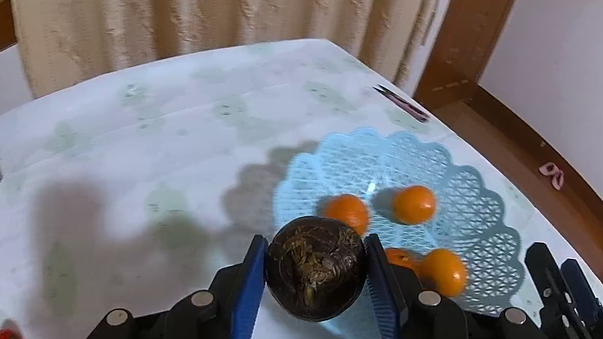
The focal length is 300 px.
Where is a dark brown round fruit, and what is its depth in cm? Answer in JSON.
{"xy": [315, 268], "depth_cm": 9.5}
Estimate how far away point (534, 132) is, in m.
1.876
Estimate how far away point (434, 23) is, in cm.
122.0
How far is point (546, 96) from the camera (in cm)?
170.5
